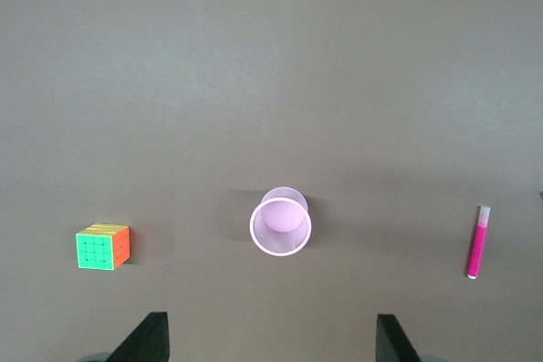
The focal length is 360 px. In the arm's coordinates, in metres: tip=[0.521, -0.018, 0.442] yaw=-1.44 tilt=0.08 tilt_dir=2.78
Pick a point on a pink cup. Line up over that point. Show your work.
Pink cup: at (281, 222)
Spot straight below the gripper: (297, 206)
Error right in the image ≈ -0.031 m
Error up in the image ≈ -0.043 m
Image right, in the arm's axes = (cos(yaw), sin(yaw)) = (cos(-1.44), sin(-1.44)) = (0.130, -0.991)
Image up, in the arm's axes = (-sin(yaw), cos(yaw)) = (0.991, 0.130)
Move = error right × image right + error up × image up = -0.031 × (0.130, -0.991) + (-0.043) × (0.991, 0.130) = (-0.047, 0.025) m
Goal = tip + move = (0.521, -0.018) + (-0.047, 0.025) = (0.474, 0.007) m
Length of the move = √((-0.047)² + 0.025²) = 0.053 m
Lined up before the move (within 0.02 m)? 0.053 ≥ 0.02, so no
